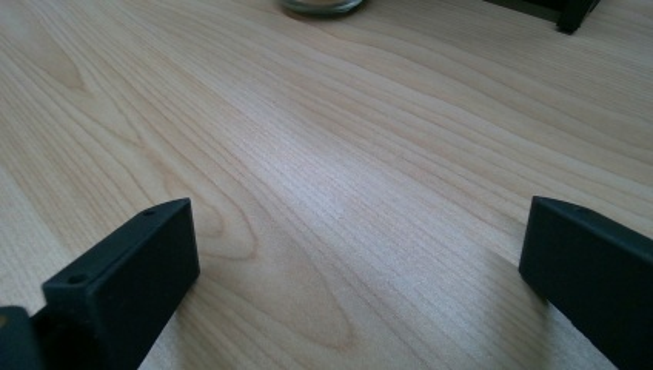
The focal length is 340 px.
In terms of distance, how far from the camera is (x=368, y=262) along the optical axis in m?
0.120

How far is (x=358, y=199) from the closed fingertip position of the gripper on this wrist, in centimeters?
2.5

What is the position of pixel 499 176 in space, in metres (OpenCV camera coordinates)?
(0.075, -0.003, 0.143)

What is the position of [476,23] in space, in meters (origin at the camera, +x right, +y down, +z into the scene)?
(0.100, -0.107, 0.222)

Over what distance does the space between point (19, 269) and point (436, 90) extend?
0.198 meters

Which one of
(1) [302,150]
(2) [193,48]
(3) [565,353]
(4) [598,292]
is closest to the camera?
(4) [598,292]

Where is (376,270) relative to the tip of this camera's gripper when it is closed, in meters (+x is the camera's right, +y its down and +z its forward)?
(0.009, 0.024, 0.006)

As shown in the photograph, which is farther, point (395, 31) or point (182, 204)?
point (395, 31)

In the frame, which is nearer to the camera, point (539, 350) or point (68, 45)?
point (539, 350)

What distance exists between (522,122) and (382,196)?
0.280ft

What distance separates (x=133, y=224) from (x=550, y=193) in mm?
150

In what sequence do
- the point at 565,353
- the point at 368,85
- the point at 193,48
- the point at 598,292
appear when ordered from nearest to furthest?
the point at 598,292, the point at 565,353, the point at 368,85, the point at 193,48

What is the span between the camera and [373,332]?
0.347ft

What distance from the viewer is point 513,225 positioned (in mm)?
129

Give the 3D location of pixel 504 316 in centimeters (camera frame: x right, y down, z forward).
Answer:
(5.8, 4.3, 10.8)

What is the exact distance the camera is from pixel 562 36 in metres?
0.210

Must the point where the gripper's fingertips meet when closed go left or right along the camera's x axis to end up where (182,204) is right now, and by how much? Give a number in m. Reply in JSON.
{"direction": "left", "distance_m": 0.045}

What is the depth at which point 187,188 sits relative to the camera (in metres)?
0.141

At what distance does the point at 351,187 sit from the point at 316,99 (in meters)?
0.060

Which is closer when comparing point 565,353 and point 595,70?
point 565,353

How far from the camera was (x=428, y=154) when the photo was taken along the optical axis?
0.496 feet

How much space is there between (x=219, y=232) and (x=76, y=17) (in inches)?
8.59

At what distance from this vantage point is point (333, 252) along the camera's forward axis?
0.123 m

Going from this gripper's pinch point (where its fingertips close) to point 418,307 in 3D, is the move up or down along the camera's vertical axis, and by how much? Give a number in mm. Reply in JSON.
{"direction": "down", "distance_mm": 34}

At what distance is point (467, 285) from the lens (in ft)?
0.376

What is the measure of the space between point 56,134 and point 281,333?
149 millimetres

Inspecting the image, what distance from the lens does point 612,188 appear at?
0.455ft
